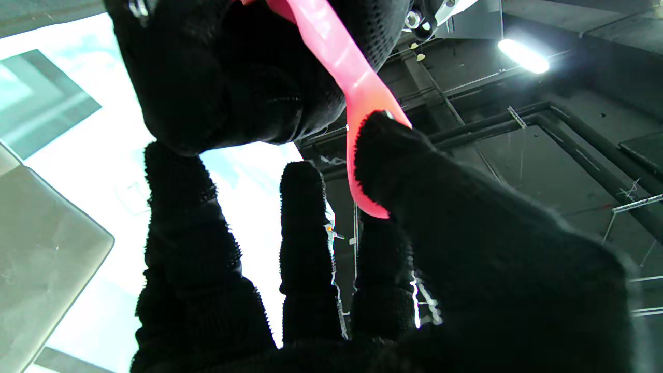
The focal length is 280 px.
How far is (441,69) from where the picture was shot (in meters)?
3.860

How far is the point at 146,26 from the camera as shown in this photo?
0.068 meters

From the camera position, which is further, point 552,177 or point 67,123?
point 552,177

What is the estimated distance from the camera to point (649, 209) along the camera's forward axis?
2.239 metres

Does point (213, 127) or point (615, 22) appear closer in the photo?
point (213, 127)

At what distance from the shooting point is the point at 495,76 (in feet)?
11.364

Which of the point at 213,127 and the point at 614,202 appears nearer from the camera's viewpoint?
the point at 213,127

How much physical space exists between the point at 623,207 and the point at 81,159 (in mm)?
3439

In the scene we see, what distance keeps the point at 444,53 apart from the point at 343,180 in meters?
2.386

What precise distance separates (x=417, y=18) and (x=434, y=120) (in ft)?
12.383

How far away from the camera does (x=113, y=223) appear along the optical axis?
47.9 centimetres

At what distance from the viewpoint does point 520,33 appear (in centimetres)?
366.1

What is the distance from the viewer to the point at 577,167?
2624 mm

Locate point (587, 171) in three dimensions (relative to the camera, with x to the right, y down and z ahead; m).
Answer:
(2.438, -0.185, 2.573)

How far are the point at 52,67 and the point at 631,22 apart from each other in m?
4.711

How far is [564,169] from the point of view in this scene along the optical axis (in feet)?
8.738

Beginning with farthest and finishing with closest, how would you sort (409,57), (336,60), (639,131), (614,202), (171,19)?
(409,57)
(639,131)
(614,202)
(336,60)
(171,19)

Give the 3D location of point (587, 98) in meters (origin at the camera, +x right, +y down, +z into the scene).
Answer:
(2.826, -0.993, 2.970)

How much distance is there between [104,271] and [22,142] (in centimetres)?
22.4

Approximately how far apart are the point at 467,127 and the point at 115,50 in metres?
3.472

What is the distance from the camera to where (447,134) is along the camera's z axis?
3403mm

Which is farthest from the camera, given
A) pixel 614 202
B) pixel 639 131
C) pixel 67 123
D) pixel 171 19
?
pixel 639 131

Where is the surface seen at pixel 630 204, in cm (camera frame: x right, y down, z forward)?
(255.7, 10.7, 230.1)
